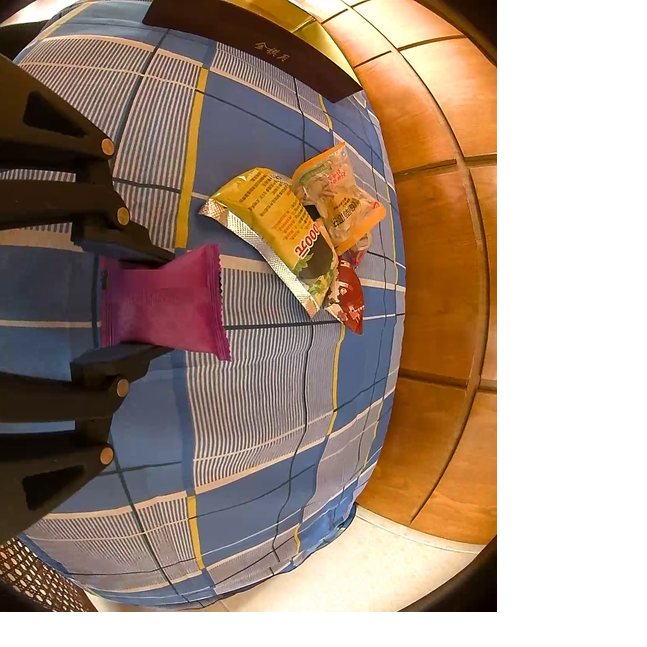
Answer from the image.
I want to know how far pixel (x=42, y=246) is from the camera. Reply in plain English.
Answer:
Close to 8.5 cm.
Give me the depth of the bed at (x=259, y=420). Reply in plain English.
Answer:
Estimated at 16.2 cm.
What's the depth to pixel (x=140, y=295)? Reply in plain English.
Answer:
Looks like 10.0 cm.
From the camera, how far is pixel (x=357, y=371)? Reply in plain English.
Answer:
Pixel (x=357, y=371) sits about 23.4 cm away.
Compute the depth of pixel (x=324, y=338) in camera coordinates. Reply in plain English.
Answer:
19.5 cm or so.
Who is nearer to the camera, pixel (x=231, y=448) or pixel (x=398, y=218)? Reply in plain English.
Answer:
Looks like pixel (x=231, y=448).
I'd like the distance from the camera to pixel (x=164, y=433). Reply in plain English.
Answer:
It's roughly 12.3 cm from the lens.
